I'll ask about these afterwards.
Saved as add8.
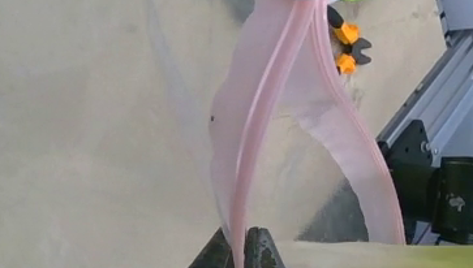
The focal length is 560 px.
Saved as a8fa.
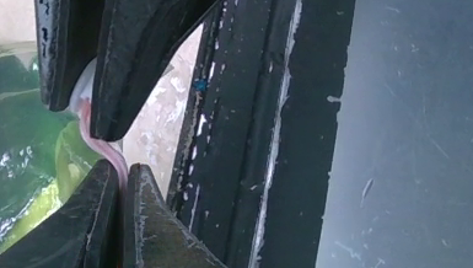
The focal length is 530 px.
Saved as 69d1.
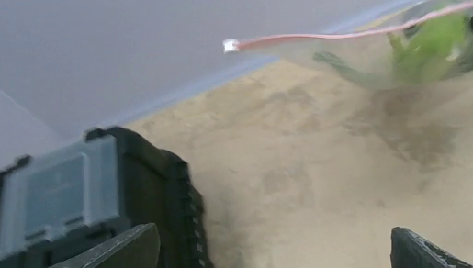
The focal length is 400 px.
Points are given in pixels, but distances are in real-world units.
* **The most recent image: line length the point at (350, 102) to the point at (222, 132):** 22.2 centimeters
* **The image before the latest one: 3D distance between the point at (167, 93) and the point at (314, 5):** 15.0 centimeters
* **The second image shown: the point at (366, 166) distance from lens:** 45.5 centimeters
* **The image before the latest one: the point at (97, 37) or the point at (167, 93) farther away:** the point at (167, 93)
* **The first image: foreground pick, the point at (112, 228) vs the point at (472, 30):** the point at (112, 228)
